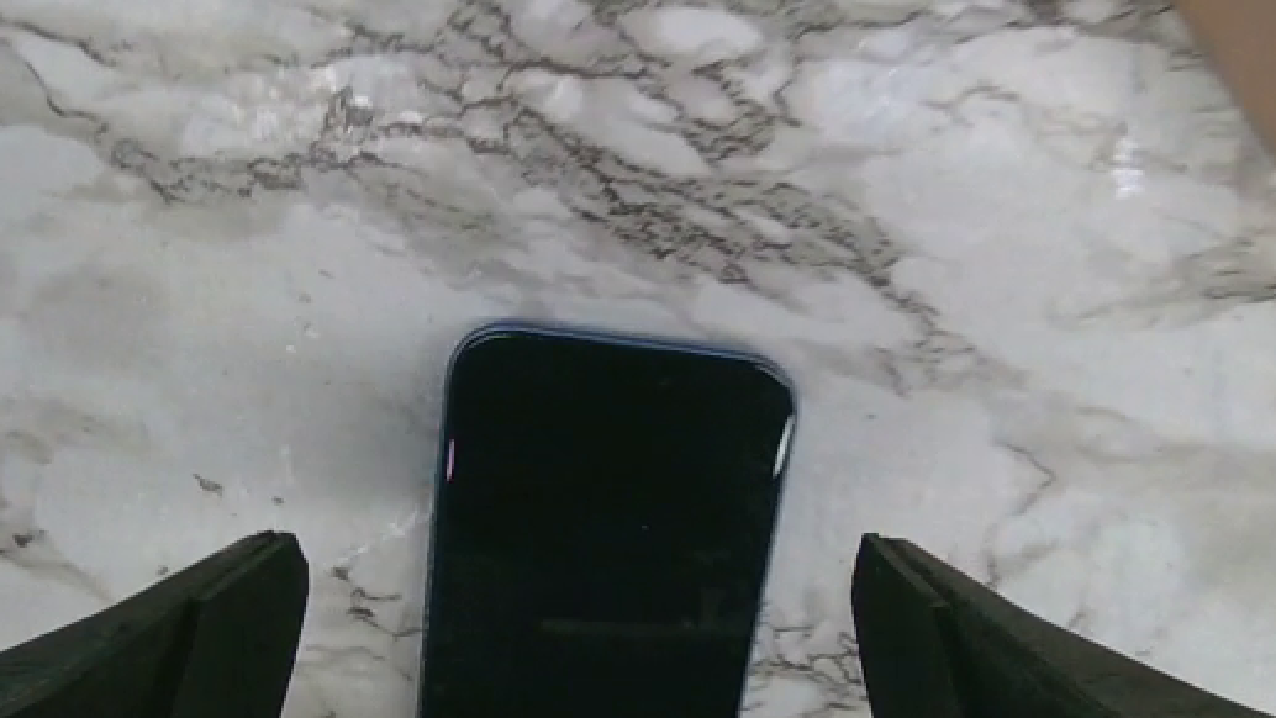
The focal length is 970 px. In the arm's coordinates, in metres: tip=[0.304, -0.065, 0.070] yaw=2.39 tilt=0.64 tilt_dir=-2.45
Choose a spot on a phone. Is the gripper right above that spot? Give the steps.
Phone: pixel (608, 467)
Spot straight below the gripper: (564, 472)
Gap right in the picture ≈ 0.009 m
Gap up in the picture ≈ 0.001 m
Picture right, in the arm's axes = (cos(yaw), sin(yaw)) = (cos(2.39), sin(2.39)) = (-0.731, 0.683)
Picture up, in the arm's axes = (-sin(yaw), cos(yaw)) = (-0.683, -0.731)
Move = gap right × picture right + gap up × picture up = 0.009 × (-0.731, 0.683) + 0.001 × (-0.683, -0.731) = (-0.007, 0.005) m
Goal = tip + move = (0.304, -0.065) + (-0.007, 0.005) = (0.297, -0.060) m
Distance to move = √((-0.007)² + 0.005²) = 0.009 m
Lined up (within 0.02 m)? 0.009 < 0.02, so yes
